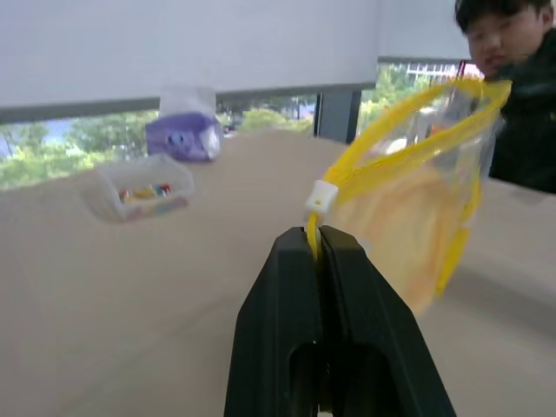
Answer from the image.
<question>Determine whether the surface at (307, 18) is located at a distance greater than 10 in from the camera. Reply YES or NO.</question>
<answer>YES</answer>
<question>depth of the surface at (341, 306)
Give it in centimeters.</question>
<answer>Its depth is about 6.3 cm.</answer>
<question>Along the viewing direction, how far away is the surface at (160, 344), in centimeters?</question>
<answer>Its depth is about 23.2 cm.</answer>
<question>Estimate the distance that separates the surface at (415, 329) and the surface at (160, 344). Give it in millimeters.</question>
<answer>Roughly 211 mm in a straight line.</answer>
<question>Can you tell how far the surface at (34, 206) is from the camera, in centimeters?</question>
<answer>Maybe 38.1 cm.</answer>
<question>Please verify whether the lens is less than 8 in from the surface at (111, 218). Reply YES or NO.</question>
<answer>NO</answer>
